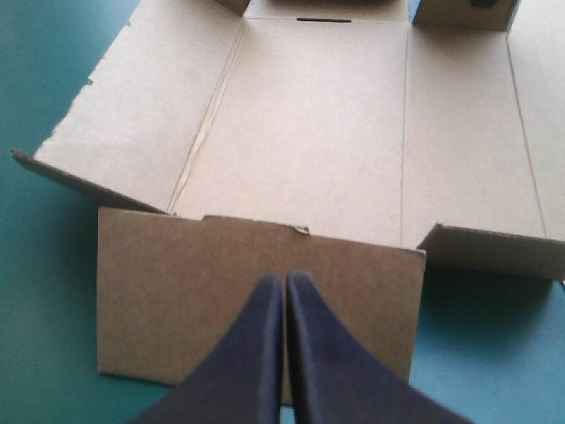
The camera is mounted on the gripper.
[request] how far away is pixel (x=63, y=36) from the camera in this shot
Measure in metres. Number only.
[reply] 0.514
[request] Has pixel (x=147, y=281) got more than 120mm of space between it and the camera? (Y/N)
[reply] Y.
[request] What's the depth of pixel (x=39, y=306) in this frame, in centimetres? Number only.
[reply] 30.3
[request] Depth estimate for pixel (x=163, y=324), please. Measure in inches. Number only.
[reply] 9.8
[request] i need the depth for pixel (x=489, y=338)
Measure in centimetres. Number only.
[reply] 27.2
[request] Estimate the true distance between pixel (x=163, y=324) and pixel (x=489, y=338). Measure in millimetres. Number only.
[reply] 197
